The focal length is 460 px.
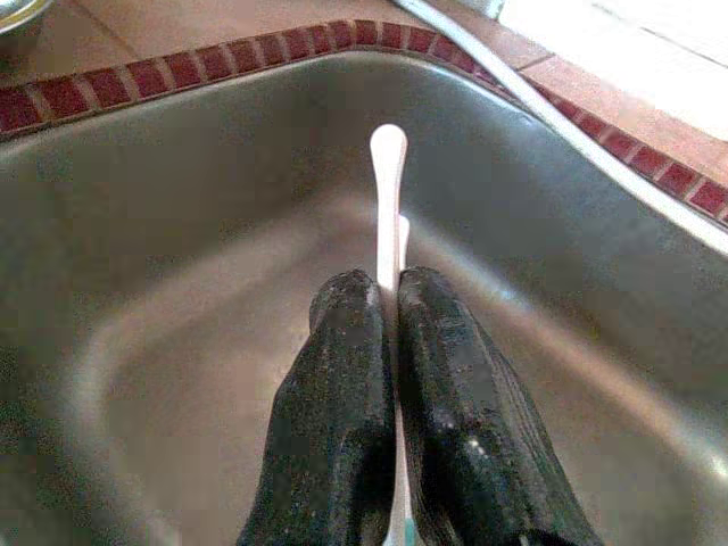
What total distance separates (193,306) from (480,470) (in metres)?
0.303

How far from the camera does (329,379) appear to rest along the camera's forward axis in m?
0.063

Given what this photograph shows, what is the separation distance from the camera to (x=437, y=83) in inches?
12.24

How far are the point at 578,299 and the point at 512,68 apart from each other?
16.3 cm

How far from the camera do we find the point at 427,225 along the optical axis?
0.374 metres

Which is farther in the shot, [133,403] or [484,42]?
[484,42]

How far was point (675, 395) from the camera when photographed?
0.962 feet

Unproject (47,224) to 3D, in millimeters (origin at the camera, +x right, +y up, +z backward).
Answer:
(-156, 21, -226)

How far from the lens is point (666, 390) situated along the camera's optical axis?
0.974ft

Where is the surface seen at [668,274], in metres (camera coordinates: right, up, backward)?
(0.176, -0.005, -0.259)

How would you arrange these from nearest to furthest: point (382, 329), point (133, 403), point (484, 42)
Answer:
1. point (382, 329)
2. point (133, 403)
3. point (484, 42)

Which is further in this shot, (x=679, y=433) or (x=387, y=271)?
(x=679, y=433)

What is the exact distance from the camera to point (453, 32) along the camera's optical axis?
0.308 m

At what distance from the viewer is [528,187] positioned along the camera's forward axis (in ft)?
0.976

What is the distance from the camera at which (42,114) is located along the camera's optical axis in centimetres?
19.9

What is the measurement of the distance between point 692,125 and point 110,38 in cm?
35.6

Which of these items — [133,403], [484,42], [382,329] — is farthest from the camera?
[484,42]

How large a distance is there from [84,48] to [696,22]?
34.7cm

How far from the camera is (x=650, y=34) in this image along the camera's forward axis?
0.965 ft

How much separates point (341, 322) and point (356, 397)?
0.015 meters

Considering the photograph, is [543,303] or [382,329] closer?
[382,329]

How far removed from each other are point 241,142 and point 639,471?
33.8 cm

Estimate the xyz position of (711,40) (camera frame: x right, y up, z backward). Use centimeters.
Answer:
(21.3, 13.7, -27.5)
